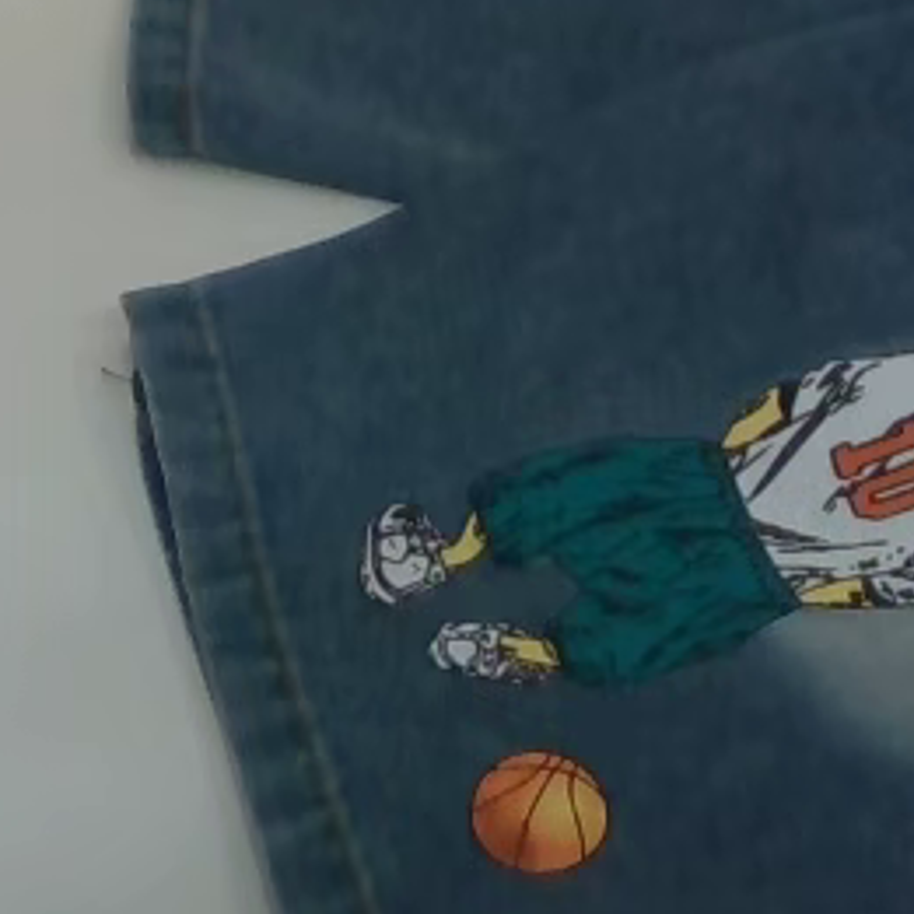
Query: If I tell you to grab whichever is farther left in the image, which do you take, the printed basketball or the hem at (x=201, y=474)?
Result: the hem
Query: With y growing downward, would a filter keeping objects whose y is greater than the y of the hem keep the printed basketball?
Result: yes
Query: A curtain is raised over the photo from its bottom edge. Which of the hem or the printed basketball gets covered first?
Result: the printed basketball
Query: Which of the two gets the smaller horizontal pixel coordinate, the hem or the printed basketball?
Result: the hem
